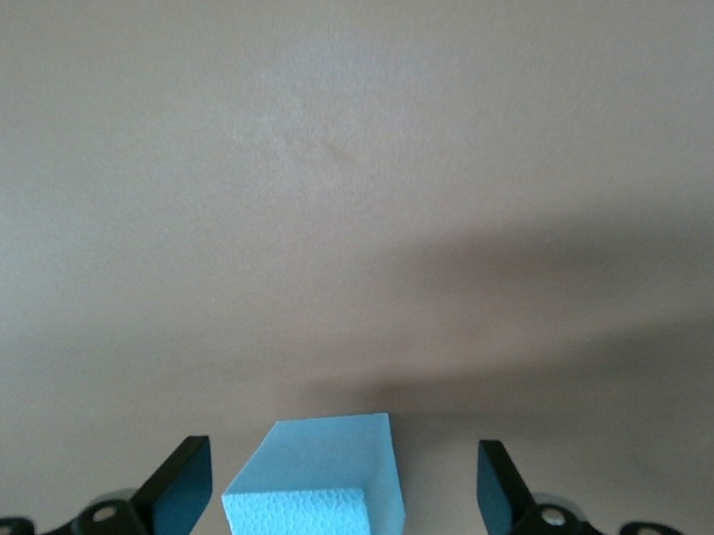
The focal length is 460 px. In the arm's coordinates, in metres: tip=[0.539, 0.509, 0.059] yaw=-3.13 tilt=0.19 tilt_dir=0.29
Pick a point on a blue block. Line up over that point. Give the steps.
Blue block: at (313, 499)
Going straight down, the gripper lands at: (376, 385)
Gap right in the picture ≈ -0.010 m
Gap up in the picture ≈ -0.015 m
Picture right, in the arm's axes = (cos(yaw), sin(yaw)) = (cos(-3.13), sin(-3.13)) = (-1.000, -0.012)
Picture up, in the arm's axes = (-sin(yaw), cos(yaw)) = (0.012, -1.000)
Move = gap right × picture right + gap up × picture up = -0.010 × (-1.000, -0.012) + (-0.015) × (0.012, -1.000) = (0.010, 0.015) m
Goal = tip + move = (0.539, 0.509) + (0.010, 0.015) = (0.549, 0.524) m
Distance to move = √(0.010² + 0.015²) = 0.018 m
Lined up to begin with (within 0.02 m)? 0.018 < 0.02, so yes
